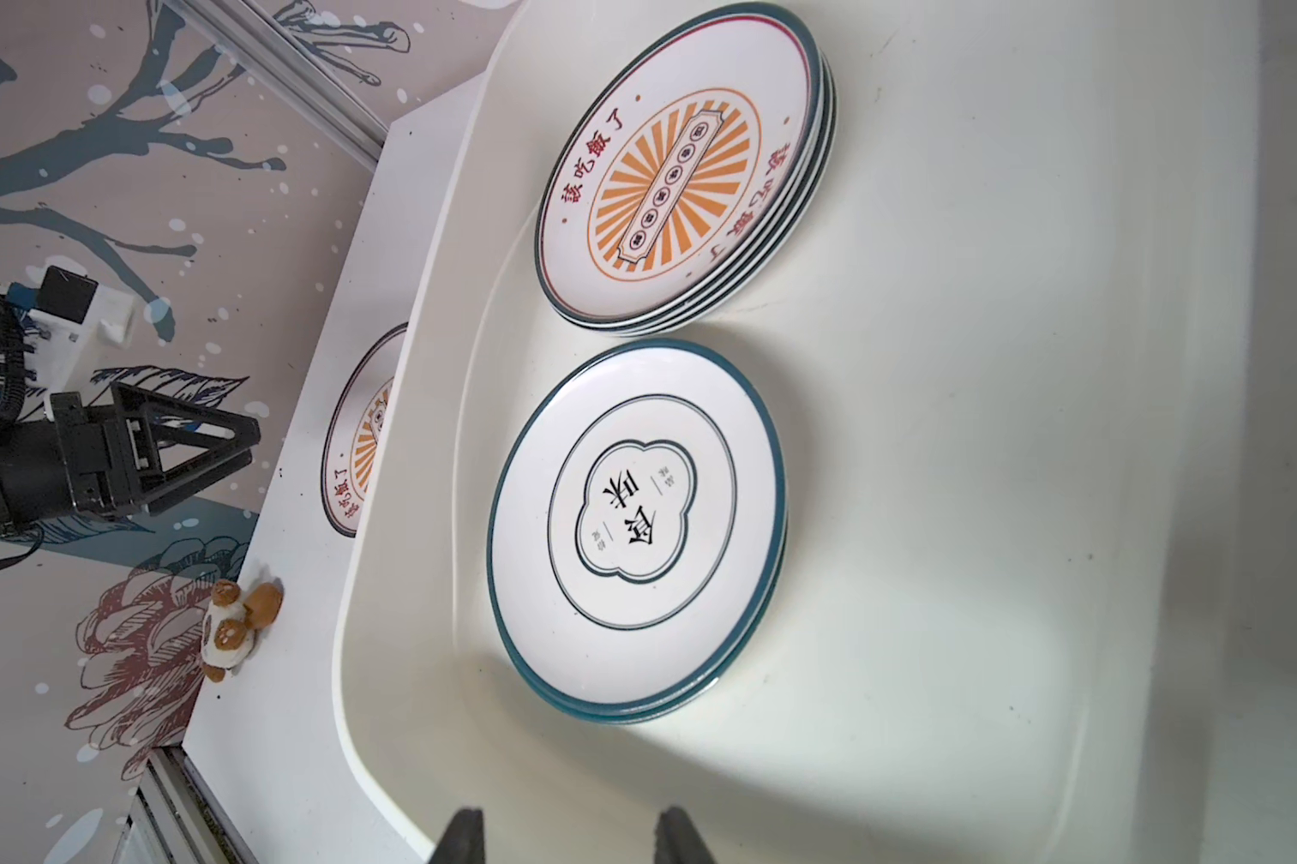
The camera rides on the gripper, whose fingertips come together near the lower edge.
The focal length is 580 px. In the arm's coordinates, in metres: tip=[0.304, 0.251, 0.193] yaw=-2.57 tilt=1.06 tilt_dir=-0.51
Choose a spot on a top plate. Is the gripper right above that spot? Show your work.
Top plate: pixel (676, 162)
Where the gripper would land: (855, 798)
Error right in the picture ≈ -0.027 m
Error up in the picture ≈ 0.310 m
Picture right, in the arm's axes = (cos(yaw), sin(yaw)) = (cos(-2.57), sin(-2.57)) = (-0.841, -0.541)
Picture up, in the arm's axes = (-sin(yaw), cos(yaw)) = (0.541, -0.841)
Move = error right × picture right + error up × picture up = -0.027 × (-0.841, -0.541) + 0.310 × (0.541, -0.841) = (0.190, -0.246) m
Goal = tip + move = (0.304, 0.251) + (0.190, -0.246) = (0.494, 0.005) m
Length of the move = √(0.190² + (-0.246)²) = 0.311 m
Lined up (within 0.02 m)? 0.311 ≥ 0.02, so no
